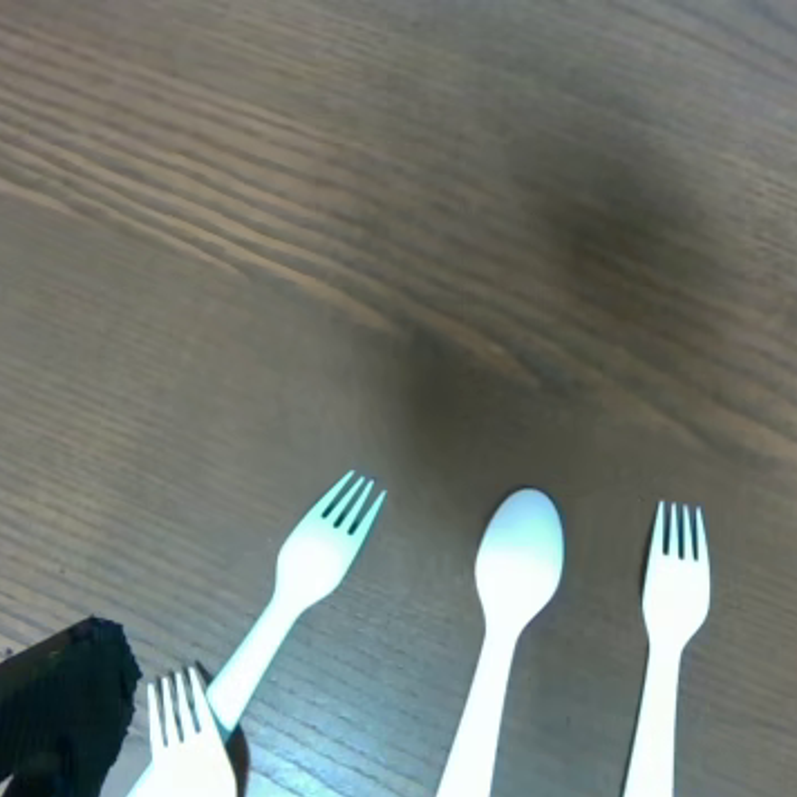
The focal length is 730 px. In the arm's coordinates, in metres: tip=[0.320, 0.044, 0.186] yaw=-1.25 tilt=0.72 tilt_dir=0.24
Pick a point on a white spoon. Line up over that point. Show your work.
White spoon: at (520, 549)
Going straight down, the gripper lands at: (425, 620)
Offset right in the image ≈ 0.037 m
Offset up in the image ≈ 0.028 m
Image right, in the arm's axes = (cos(yaw), sin(yaw)) = (cos(-1.25), sin(-1.25)) = (0.315, -0.949)
Image up, in the arm's axes = (-sin(yaw), cos(yaw)) = (0.949, 0.315)
Move = offset right × image right + offset up × image up = 0.037 × (0.315, -0.949) + 0.028 × (0.949, 0.315) = (0.038, -0.026) m
New position = tip + move = (0.320, 0.044) + (0.038, -0.026) = (0.358, 0.018) m
Distance to move = √(0.038² + (-0.026)²) = 0.046 m
Already lined up (within 0.02 m)? 0.046 ≥ 0.02, so no
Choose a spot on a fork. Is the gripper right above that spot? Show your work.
Fork: at (186, 757)
Going straight down, the gripper lands at: (425, 620)
Offset right in the image ≈ -0.086 m
Offset up in the image ≈ -0.048 m
Image right, in the arm's axes = (cos(yaw), sin(yaw)) = (cos(-1.25), sin(-1.25)) = (0.315, -0.949)
Image up, in the arm's axes = (-sin(yaw), cos(yaw)) = (0.949, 0.315)
Move = offset right × image right + offset up × image up = -0.086 × (0.315, -0.949) + (-0.048) × (0.949, 0.315) = (-0.073, 0.066) m
New position = tip + move = (0.320, 0.044) + (-0.073, 0.066) = (0.247, 0.110) m
Distance to move = √((-0.073)² + 0.066²) = 0.098 m
Lined up (within 0.02 m)? 0.098 ≥ 0.02, so no
